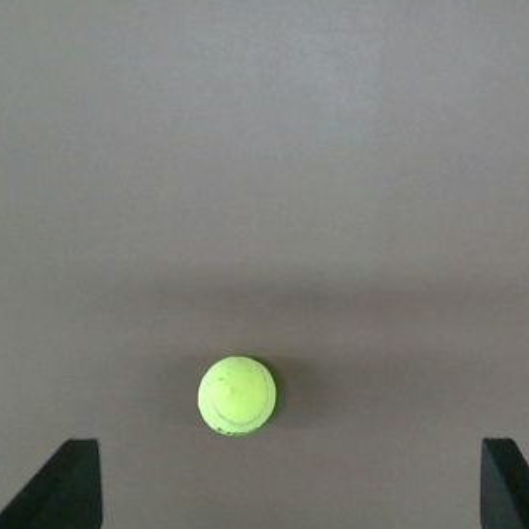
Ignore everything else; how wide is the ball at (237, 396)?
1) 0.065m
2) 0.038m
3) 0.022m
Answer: 1
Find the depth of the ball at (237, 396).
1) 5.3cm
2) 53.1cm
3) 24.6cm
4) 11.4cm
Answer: 2
